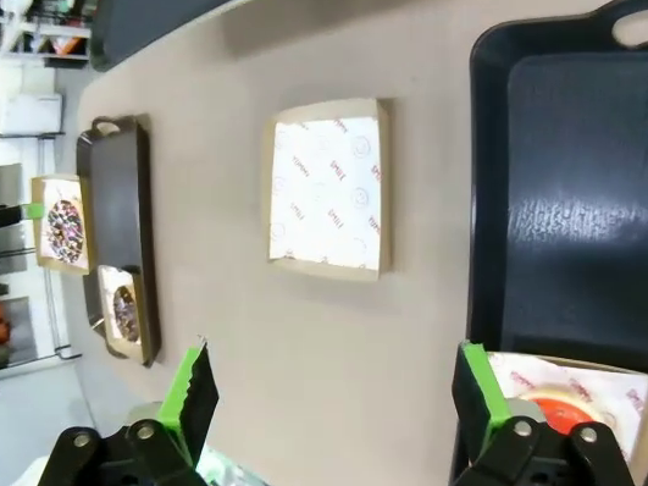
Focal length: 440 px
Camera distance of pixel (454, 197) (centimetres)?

32.5 cm

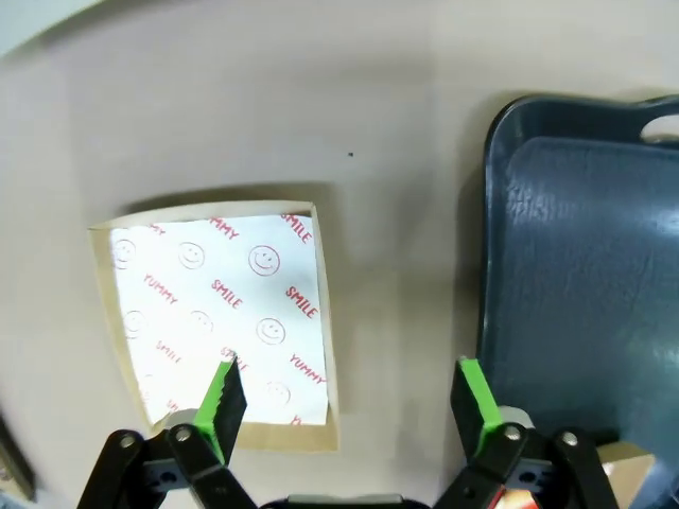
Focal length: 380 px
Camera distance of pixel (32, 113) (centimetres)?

19.6 cm

